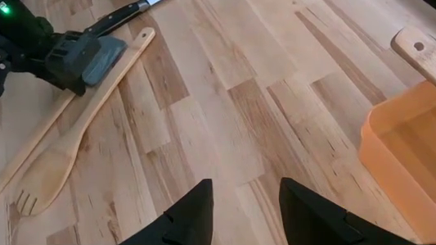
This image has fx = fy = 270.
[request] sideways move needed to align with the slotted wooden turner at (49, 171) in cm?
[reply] 23.1 cm to the left
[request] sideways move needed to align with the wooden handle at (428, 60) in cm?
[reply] 15.3 cm to the right
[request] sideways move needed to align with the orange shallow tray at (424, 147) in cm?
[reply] 18.9 cm to the right
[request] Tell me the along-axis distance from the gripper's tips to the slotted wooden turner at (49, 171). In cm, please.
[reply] 19.7 cm
